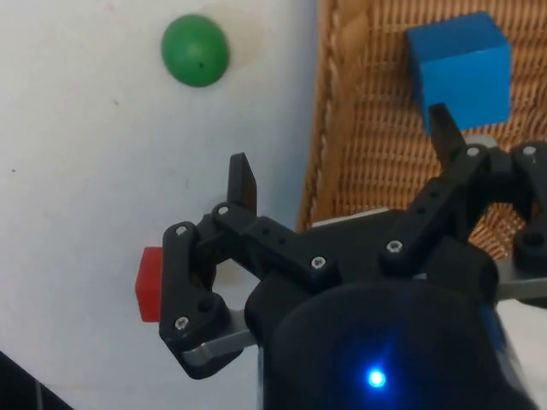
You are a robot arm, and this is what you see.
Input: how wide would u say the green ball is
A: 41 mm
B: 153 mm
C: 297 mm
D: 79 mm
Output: A
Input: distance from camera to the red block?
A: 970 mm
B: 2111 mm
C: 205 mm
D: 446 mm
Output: D
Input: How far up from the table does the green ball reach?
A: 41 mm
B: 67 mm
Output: A
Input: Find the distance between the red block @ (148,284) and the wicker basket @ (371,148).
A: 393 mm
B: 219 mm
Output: B
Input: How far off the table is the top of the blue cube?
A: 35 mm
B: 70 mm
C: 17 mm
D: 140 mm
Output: B
